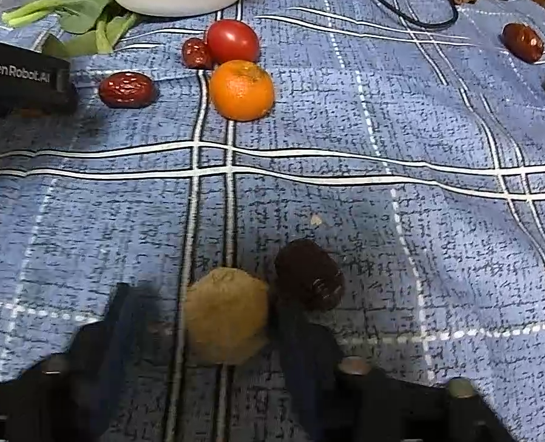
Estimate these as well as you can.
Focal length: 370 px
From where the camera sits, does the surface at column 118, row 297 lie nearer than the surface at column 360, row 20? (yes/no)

Yes.

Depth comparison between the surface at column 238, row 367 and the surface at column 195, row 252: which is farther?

The surface at column 195, row 252.

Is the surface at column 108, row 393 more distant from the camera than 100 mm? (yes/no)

No.

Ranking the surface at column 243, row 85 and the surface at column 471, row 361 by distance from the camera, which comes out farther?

The surface at column 243, row 85.

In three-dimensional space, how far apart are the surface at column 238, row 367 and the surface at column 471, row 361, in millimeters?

86 mm.

